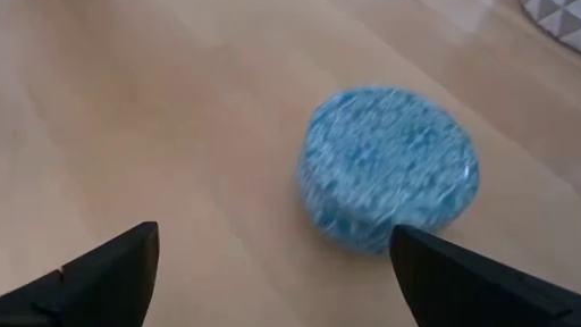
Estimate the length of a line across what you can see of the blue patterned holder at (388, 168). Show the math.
True size ≈ 6.1 cm
Edge pixels: (303, 196), (465, 131)
Size in the image = √((465 − 303)² + (196 − 131)²) = 175 px
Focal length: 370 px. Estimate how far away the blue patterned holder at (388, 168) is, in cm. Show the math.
Depth = focal length × true size ÷ size in the image = 370 × 6.1 ÷ 175 = 12.9 cm
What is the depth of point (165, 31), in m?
0.218
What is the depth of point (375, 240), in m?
0.130
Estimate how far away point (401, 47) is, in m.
0.213
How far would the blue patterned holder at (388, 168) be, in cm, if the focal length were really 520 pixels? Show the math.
Depth = focal length × true size ÷ size in the image = 520 × 6.1 ÷ 175 = 18.1 cm
